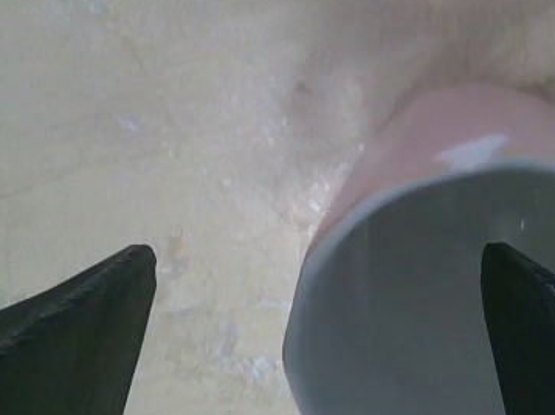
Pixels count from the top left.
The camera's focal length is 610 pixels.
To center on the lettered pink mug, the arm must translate right.
